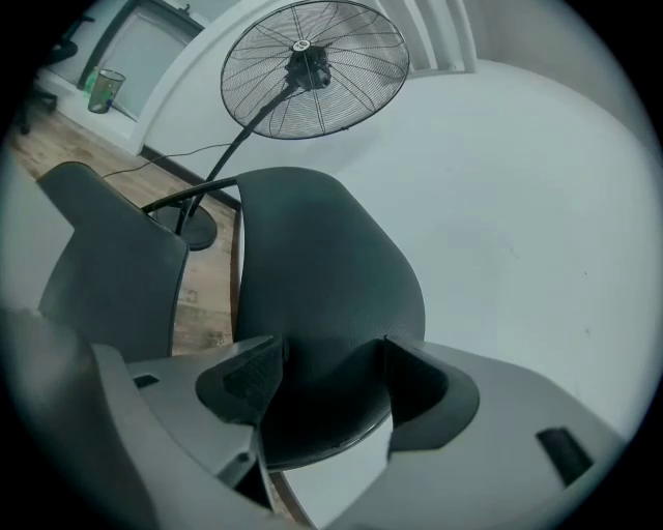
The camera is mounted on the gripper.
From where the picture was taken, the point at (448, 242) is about 32 centimetres away.
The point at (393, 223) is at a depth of 41 centimetres.
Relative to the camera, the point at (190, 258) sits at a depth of 66 centimetres.
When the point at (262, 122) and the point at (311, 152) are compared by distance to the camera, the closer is the point at (262, 122).
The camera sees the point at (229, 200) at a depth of 113 centimetres.
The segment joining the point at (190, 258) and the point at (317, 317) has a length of 91 centimetres.
